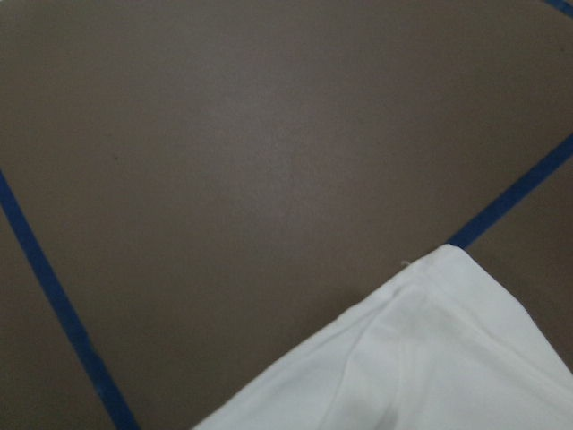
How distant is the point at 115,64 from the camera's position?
317mm

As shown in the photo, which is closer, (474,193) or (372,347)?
(372,347)

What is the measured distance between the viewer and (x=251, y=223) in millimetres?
251

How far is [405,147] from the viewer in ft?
0.868

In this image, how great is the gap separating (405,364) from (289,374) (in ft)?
0.189

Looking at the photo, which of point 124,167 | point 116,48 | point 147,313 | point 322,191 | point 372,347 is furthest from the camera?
point 116,48

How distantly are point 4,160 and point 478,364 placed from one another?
324 mm

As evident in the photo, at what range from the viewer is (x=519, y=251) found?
0.230 metres

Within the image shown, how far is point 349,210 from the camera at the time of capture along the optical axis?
0.249m

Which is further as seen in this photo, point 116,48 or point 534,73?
point 116,48

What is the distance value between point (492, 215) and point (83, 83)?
0.983 feet

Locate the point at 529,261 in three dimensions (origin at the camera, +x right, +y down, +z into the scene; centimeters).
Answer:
(13.3, 2.6, 22.8)

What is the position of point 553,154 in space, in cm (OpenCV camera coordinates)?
(16.3, -3.6, 25.3)

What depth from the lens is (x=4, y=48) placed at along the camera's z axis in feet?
1.106

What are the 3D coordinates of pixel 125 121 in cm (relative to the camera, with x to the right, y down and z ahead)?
(-11.5, -6.5, 29.3)

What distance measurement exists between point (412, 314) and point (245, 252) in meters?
0.099

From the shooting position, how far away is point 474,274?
0.222m

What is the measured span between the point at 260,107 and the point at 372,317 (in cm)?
15.9

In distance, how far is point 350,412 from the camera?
198 mm

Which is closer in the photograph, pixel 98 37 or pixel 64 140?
pixel 64 140

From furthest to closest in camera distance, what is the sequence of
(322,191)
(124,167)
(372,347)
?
1. (124,167)
2. (322,191)
3. (372,347)

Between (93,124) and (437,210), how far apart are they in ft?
0.788

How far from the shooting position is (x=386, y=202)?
24.9cm
